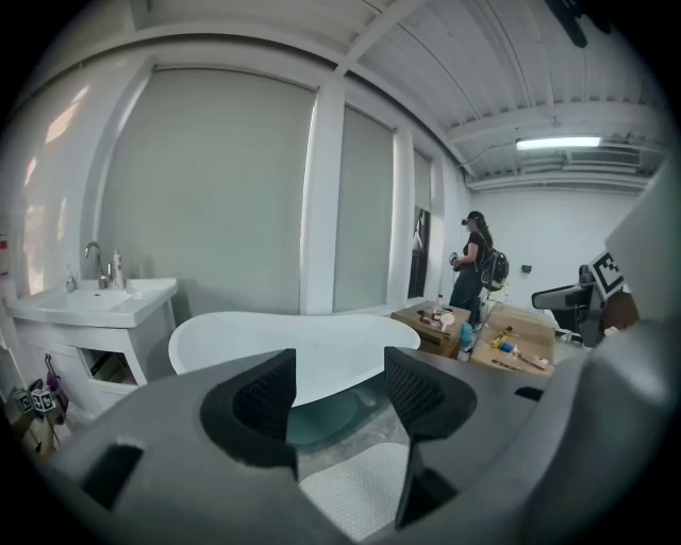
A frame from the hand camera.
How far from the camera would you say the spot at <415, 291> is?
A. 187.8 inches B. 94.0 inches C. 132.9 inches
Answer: B.
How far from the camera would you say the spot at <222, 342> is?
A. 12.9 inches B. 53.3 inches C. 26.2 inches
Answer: C.
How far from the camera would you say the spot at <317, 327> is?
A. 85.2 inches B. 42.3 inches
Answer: B.
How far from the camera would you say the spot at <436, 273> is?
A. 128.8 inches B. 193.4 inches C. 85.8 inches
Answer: C.
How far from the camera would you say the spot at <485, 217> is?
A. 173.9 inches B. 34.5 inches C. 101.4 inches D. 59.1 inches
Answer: C.
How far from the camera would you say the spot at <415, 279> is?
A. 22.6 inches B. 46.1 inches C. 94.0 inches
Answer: C.
